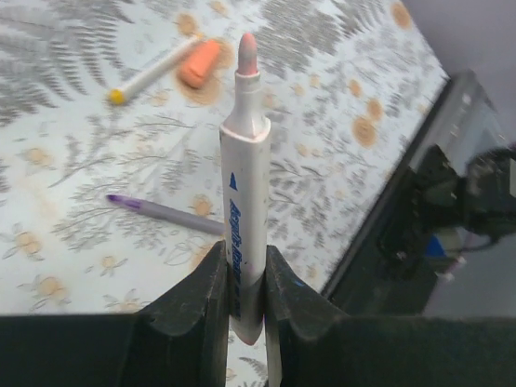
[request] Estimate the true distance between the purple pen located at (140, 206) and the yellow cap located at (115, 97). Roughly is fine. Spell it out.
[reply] eighty-nine millimetres
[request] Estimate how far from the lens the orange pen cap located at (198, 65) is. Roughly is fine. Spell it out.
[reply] three hundred twenty-one millimetres
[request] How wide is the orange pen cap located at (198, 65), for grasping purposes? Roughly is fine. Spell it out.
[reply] twenty-two millimetres
